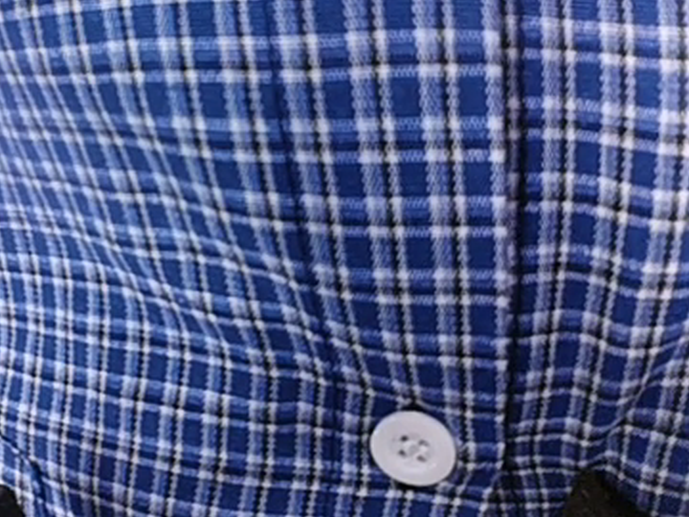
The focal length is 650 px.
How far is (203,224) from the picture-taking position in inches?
3.89

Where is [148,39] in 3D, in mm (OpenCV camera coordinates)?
(-27, -30, 84)

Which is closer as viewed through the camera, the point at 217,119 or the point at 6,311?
the point at 217,119

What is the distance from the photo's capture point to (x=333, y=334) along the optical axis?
0.333 feet

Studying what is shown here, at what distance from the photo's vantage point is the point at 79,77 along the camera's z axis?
0.089 metres

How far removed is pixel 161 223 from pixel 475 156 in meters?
0.051

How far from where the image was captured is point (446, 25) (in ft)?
0.243

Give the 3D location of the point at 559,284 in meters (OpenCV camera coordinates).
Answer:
(0.031, 0.004, 0.090)

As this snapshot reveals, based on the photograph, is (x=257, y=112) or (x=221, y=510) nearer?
(x=257, y=112)

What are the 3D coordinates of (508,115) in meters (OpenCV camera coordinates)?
(0.021, -0.018, 0.080)

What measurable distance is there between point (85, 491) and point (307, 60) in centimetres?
9.0

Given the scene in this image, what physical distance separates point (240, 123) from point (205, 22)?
0.048 feet

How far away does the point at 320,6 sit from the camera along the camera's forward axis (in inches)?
3.01

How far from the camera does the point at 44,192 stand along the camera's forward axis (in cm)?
10.6

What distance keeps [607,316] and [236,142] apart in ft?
0.192

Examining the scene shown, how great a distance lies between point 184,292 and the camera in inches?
4.29

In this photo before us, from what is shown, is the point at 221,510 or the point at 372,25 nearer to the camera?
the point at 372,25

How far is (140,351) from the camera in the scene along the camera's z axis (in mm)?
115

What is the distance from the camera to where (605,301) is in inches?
3.47

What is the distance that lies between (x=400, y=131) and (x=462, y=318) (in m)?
0.029
